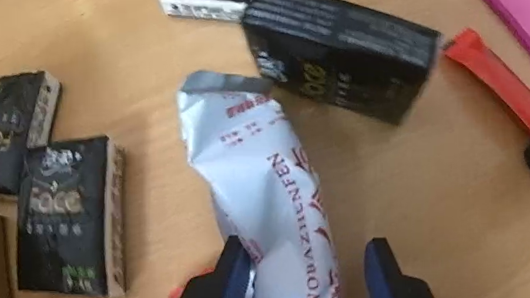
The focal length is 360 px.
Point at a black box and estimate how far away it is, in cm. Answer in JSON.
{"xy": [339, 53], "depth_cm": 10.5}
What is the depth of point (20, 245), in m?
0.10
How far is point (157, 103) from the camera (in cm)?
14.4
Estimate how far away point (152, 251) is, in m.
0.12
